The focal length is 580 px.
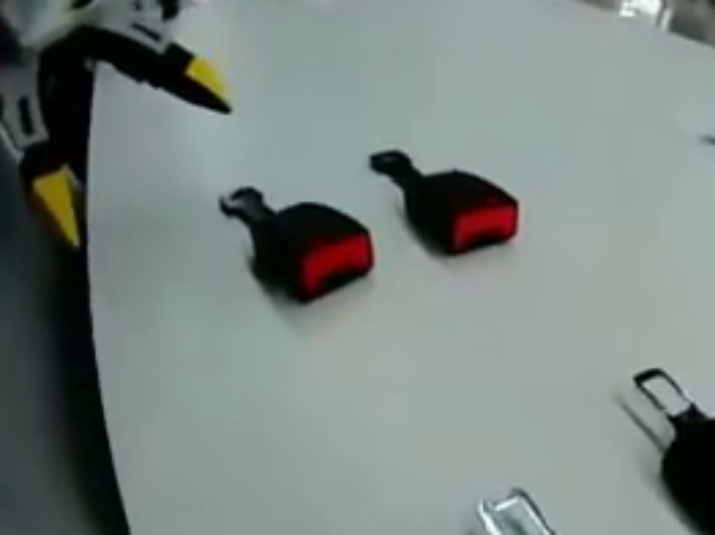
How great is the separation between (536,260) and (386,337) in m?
0.116

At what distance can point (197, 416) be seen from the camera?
263mm

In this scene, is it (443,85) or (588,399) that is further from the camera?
(443,85)

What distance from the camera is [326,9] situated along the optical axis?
117.0 centimetres

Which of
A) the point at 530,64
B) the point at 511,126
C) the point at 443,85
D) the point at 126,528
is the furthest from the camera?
the point at 530,64

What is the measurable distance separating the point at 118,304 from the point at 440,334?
20.1 centimetres

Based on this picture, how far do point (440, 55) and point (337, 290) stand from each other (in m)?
0.558

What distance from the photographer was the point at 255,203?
1.383 feet

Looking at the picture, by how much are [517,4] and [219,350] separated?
1.238 metres

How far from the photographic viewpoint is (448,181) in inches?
14.88

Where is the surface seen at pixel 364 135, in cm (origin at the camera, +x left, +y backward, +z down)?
(-0.1, -52.6, -12.2)

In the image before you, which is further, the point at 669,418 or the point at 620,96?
the point at 620,96

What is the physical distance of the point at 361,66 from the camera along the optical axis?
739mm

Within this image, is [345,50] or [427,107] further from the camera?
[345,50]

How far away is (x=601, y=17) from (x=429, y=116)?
90.9 centimetres

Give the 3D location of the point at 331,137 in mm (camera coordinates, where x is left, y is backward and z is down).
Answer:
(28, -527, -120)

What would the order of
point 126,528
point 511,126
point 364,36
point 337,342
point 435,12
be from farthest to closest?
1. point 435,12
2. point 364,36
3. point 511,126
4. point 337,342
5. point 126,528

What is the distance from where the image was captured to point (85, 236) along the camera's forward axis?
43.4 centimetres

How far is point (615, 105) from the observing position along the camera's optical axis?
2.055ft

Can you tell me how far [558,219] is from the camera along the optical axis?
0.393m

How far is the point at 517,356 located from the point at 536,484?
7.8 centimetres

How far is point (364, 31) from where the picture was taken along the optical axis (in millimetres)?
945

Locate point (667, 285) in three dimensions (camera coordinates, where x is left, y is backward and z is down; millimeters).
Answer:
(-192, -329, 4)
